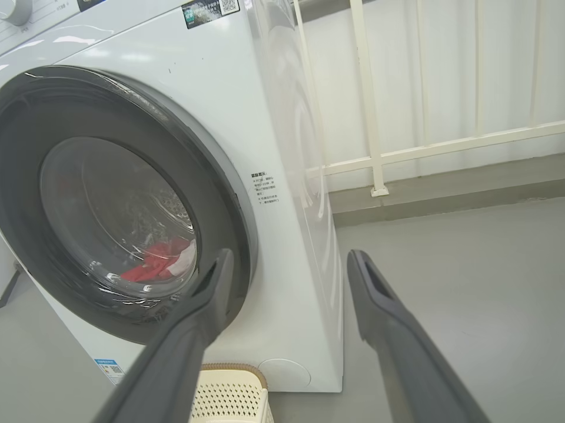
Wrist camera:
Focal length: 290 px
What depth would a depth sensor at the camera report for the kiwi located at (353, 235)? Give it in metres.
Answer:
No kiwi in view, so I can't say.
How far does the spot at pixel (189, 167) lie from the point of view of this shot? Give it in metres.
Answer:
It's 0.347 meters away.
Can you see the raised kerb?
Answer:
yes
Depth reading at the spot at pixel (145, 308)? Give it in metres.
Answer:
Looks like 0.520 meters.
